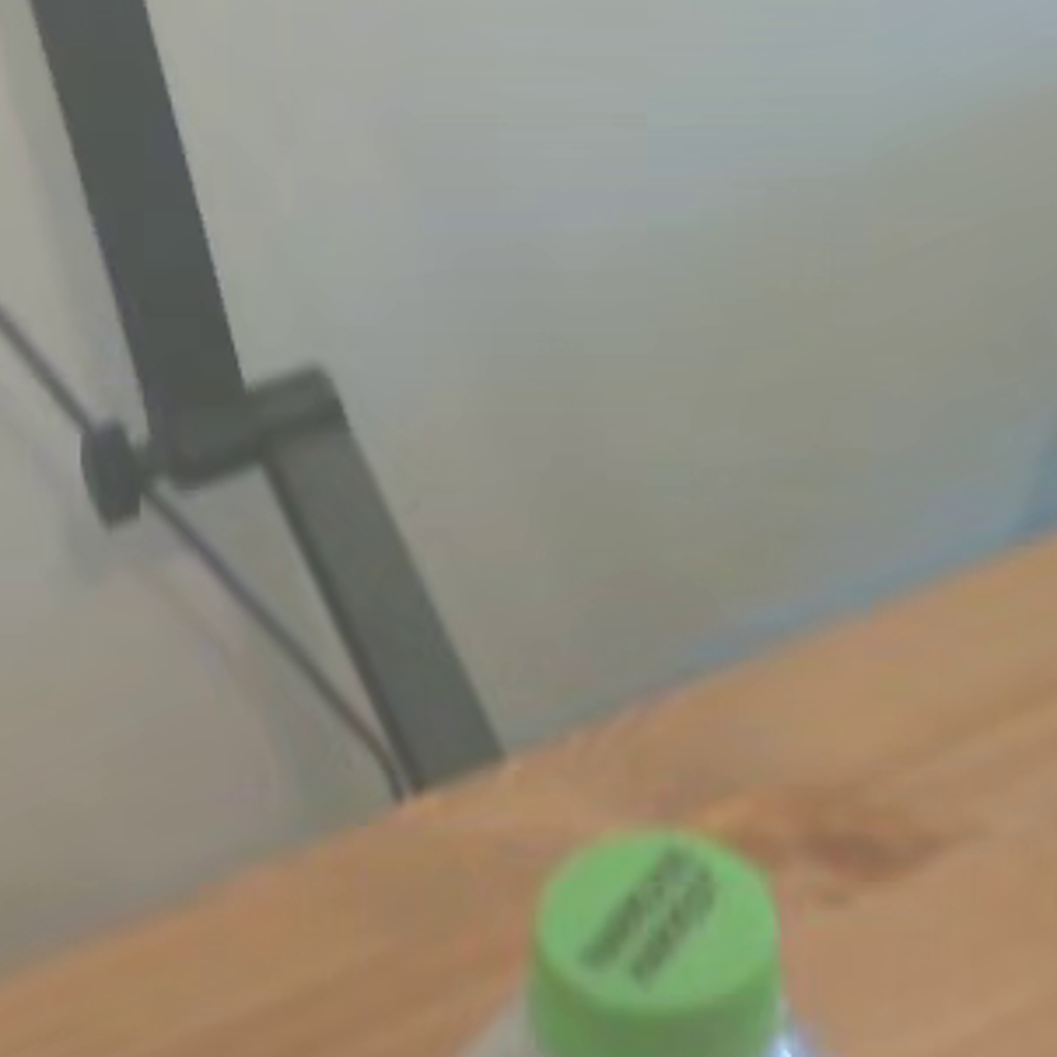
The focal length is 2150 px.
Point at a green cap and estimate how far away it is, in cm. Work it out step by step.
Position in the image: (659, 929)
Edges: (533, 967), (778, 967)
Size in the image = 778 − 533 = 245 px
Physical size ≈ 3.0 cm
Distance from the camera = focal length × physical size / size in the image = 2150 × 3.0 / 245 = 26.3 cm
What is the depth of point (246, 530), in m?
0.858
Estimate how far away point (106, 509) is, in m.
0.616
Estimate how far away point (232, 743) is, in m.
0.919
